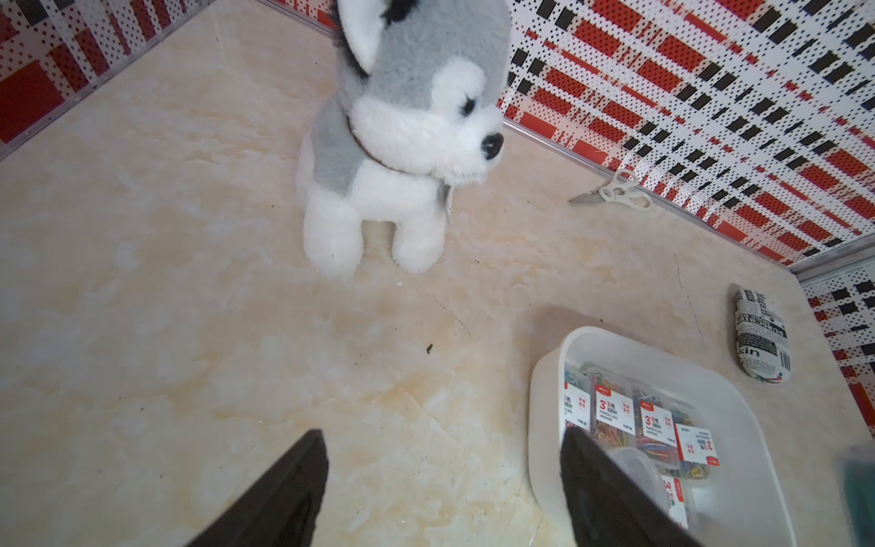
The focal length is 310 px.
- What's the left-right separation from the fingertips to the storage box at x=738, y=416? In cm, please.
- 31.5 centimetres right
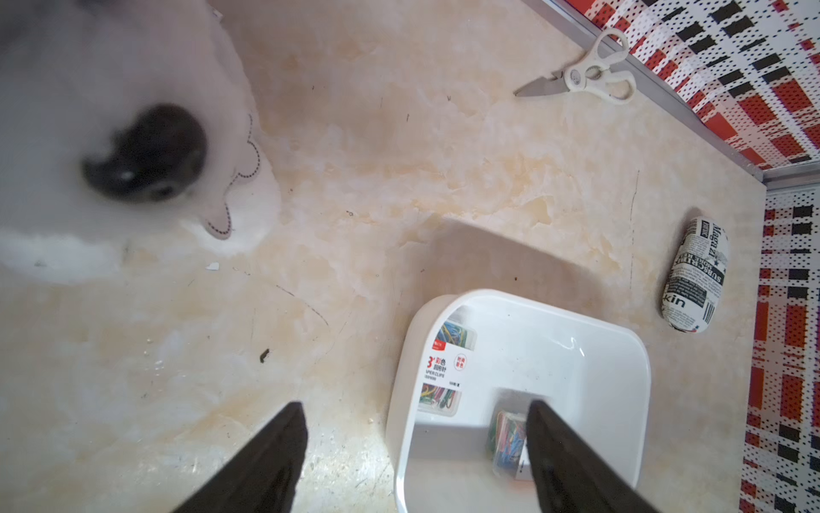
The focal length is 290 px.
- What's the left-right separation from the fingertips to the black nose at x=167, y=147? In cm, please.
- 4.9 centimetres left
